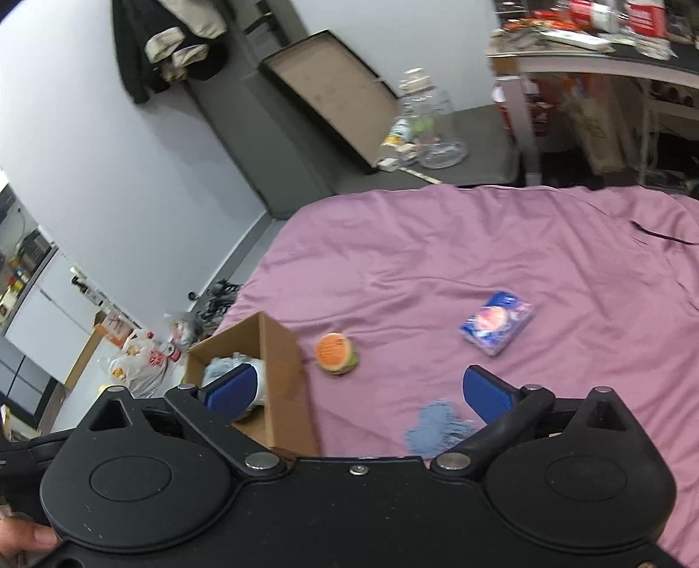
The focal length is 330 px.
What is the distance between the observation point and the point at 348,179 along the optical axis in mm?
778

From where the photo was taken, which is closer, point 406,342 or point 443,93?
point 406,342

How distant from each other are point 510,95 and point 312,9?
0.75 metres

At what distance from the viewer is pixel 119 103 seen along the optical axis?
0.93 meters

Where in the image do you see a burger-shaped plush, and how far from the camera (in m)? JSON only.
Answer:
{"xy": [337, 353], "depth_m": 0.400}

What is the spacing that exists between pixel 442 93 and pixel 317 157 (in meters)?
0.33

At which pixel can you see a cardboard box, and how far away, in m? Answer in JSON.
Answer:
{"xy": [284, 363], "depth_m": 0.378}

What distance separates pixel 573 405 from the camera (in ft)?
0.25

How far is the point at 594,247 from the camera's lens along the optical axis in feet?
1.13

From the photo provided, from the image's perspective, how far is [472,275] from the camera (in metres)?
0.41

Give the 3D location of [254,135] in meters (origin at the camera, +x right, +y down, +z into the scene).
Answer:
(-0.469, -0.685, 1.302)

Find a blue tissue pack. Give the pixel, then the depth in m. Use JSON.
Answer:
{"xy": [496, 322], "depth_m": 0.328}

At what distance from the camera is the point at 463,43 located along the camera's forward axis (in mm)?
671

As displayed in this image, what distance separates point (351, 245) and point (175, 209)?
1136 millimetres

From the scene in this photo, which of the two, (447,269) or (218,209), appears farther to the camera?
(218,209)

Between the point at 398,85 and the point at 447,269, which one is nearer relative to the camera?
the point at 447,269

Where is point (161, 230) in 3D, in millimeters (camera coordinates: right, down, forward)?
(-875, -255, 1242)

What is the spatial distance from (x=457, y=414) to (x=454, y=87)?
89.4cm

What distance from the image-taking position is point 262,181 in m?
1.56

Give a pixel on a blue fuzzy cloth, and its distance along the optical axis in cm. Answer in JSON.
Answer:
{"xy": [437, 426], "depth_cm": 28.3}

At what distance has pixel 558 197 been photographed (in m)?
0.41
